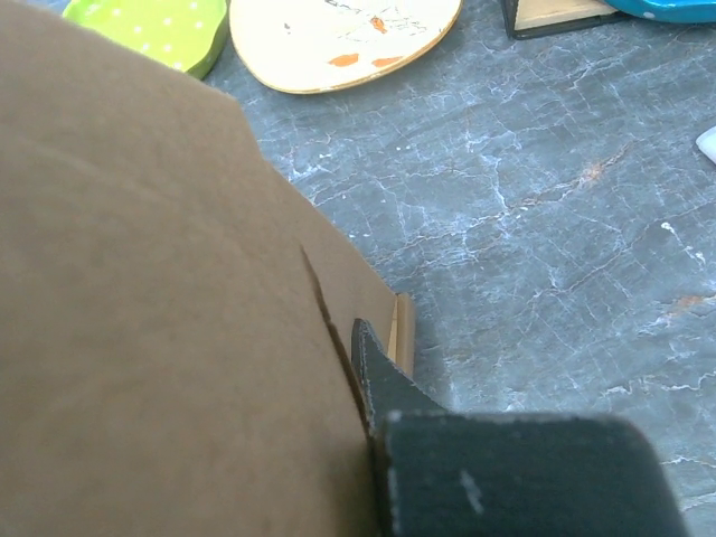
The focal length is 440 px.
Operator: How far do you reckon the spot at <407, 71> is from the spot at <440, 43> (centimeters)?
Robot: 3.6 cm.
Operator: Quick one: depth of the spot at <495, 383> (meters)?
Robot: 0.263 m.
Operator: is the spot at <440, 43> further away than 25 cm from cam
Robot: Yes.
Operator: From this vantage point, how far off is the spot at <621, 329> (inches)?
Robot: 10.1 in.
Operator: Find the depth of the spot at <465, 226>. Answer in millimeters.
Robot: 299 mm.
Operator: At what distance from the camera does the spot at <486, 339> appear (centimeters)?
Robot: 27.2 cm.
